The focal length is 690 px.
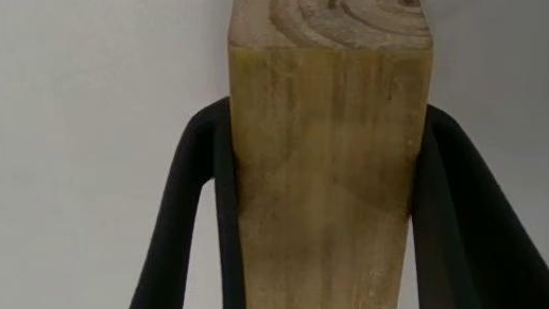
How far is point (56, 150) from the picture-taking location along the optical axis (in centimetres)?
16.1

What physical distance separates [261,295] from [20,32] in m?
0.076

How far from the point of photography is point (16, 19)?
0.144 metres

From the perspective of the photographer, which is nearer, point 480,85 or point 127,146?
point 480,85

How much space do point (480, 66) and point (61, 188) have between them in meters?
0.101

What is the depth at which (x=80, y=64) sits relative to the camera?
0.147m

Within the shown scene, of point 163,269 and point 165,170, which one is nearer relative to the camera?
point 163,269

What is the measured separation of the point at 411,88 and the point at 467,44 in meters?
0.036

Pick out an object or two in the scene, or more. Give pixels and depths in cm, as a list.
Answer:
- arched building block [330,152]: 10.7 cm

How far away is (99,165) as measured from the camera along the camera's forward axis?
16.1cm

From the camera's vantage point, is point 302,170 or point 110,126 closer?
point 302,170

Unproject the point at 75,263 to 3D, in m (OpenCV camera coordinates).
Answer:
(-0.052, 0.029, 0.180)

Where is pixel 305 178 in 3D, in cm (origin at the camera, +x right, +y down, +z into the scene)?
(0.5, 0.4, 10.9)

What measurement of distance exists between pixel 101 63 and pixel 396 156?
7.1 cm

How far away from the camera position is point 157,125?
152mm

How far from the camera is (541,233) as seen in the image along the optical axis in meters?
0.149

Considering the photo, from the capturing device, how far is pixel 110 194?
16.5 cm

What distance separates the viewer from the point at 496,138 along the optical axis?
5.48 inches
